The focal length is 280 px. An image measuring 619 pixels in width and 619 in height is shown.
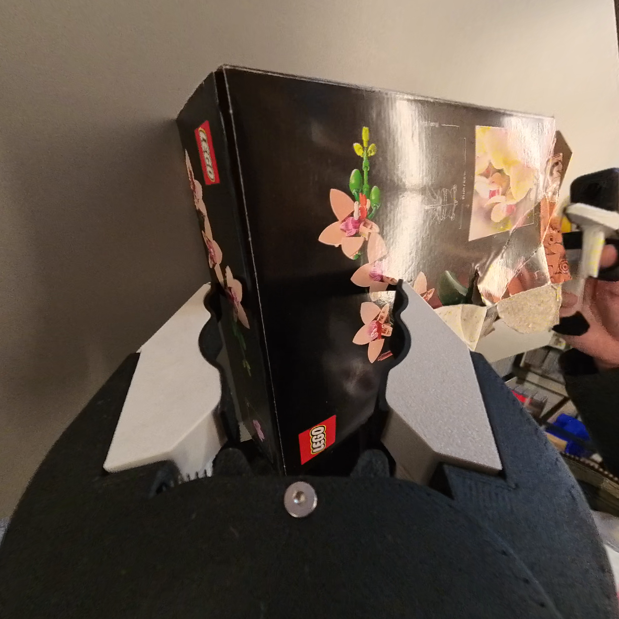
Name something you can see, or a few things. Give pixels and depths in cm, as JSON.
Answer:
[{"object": "black building-toy box", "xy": [335, 197], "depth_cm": 11.5}, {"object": "plain grey wall", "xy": [68, 155], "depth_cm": 10.8}]

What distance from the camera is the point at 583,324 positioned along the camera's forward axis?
0.30 m

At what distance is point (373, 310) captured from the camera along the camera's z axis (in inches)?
5.74

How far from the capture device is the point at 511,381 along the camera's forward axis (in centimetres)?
376.1

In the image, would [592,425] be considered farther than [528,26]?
Yes

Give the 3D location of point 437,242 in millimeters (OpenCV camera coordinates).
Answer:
(74, -39, 162)

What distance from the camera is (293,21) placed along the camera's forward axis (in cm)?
14.4

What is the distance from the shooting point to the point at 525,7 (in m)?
0.27

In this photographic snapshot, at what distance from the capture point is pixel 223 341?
17.0cm

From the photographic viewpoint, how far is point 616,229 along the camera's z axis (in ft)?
0.81

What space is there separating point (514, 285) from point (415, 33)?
20.0 cm

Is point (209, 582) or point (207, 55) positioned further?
point (207, 55)

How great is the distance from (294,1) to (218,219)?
0.422ft

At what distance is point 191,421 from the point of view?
0.221 ft

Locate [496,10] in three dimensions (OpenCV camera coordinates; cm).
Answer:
(16.6, -26.7, 24.4)

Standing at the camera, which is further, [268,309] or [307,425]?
[307,425]

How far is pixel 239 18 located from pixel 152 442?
7.13 inches

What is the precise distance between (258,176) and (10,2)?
98mm
